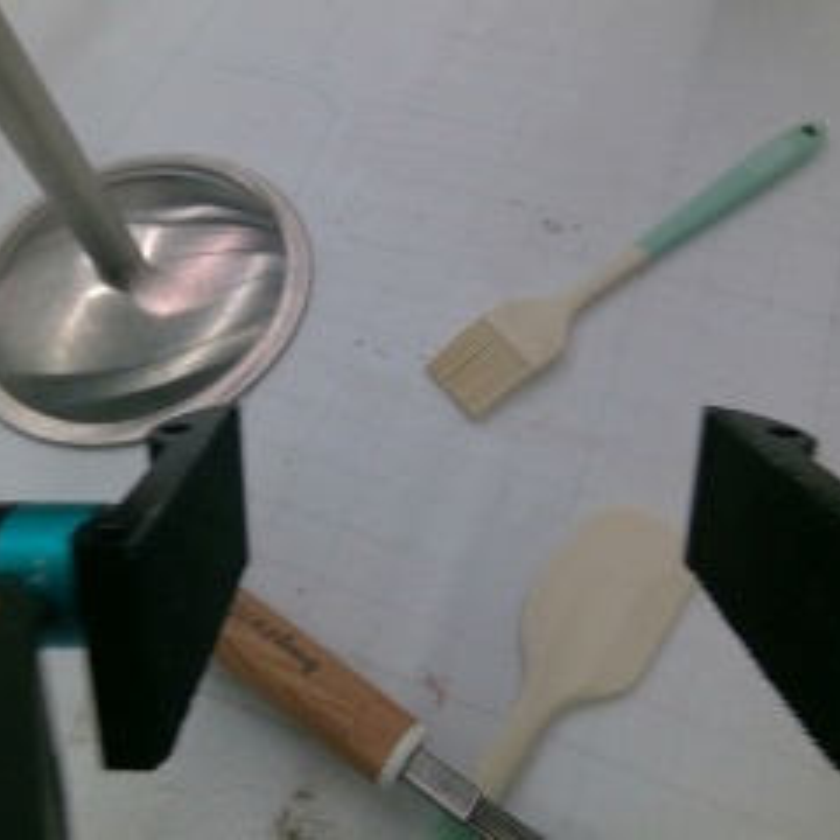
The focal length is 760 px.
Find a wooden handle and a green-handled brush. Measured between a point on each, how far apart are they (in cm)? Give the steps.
Wooden handle: at (337, 705), depth: about 21.2 cm
Green-handled brush: at (502, 351), depth: about 28.2 cm
Offset across the image: about 11.9 cm
Depth offset = 28.2 - 21.2 = 7.0 cm
Total distance = sqrt(offset across the image^2 + depth offset^2) = sqrt(11.9^2 + 7.0^2) = 13.8 cm
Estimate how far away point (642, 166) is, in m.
0.326
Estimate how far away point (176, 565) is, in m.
0.079
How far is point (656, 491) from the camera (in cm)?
25.8
